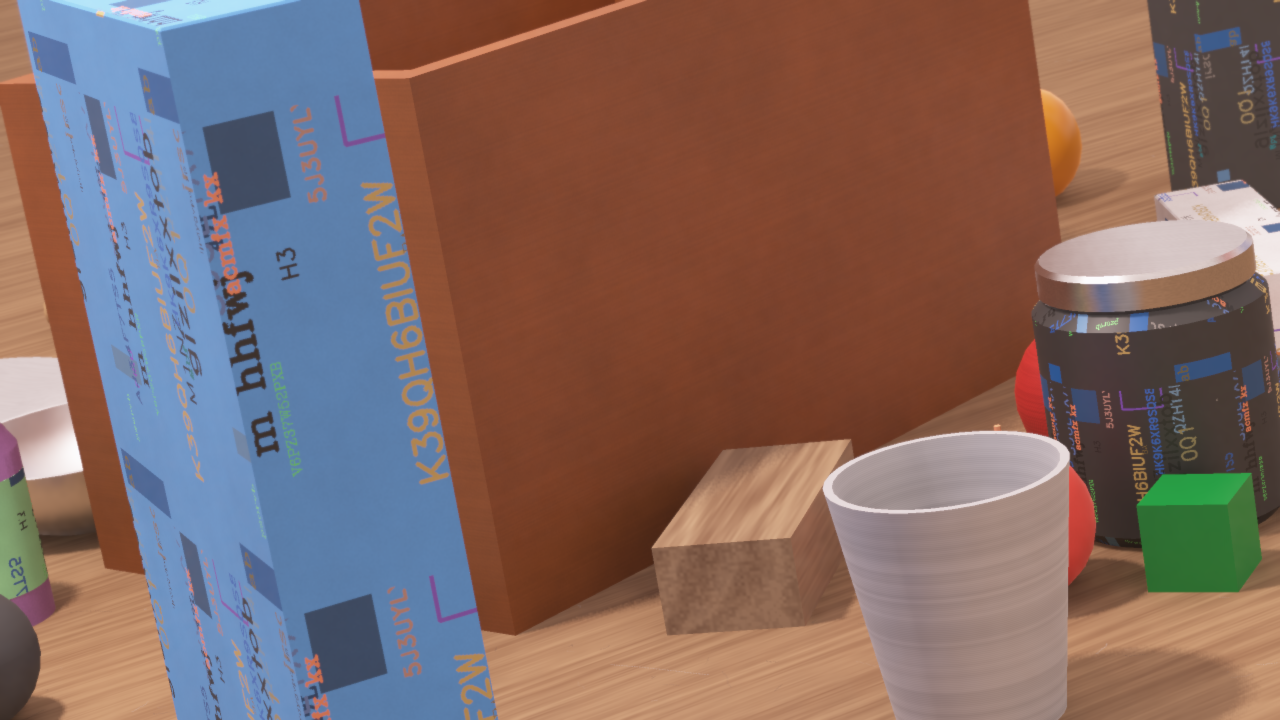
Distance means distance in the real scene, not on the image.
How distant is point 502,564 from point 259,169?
0.383 meters

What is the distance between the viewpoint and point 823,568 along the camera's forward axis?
3.838 ft

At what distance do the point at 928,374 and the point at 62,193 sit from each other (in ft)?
1.643

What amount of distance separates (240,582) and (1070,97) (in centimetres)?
122.5

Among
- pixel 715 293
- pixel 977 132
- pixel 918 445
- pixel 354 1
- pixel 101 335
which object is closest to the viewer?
pixel 354 1

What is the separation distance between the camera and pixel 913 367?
1350 mm

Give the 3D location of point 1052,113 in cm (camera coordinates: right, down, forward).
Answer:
(22.9, -13.7, 169.7)

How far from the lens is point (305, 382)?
2.722 ft

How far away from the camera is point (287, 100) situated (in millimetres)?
814

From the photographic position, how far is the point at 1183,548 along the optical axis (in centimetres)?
109.7

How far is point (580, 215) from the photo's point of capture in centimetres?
119.3

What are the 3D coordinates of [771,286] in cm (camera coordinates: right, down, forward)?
(5.5, -3.1, 127.8)

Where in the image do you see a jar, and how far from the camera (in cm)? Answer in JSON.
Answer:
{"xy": [1158, 363], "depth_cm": 112.5}

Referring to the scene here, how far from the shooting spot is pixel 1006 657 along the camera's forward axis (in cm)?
98.7

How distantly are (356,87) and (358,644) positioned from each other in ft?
0.507

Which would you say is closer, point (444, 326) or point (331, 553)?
point (331, 553)

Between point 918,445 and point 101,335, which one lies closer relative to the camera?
point 101,335

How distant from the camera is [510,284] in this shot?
116.7cm
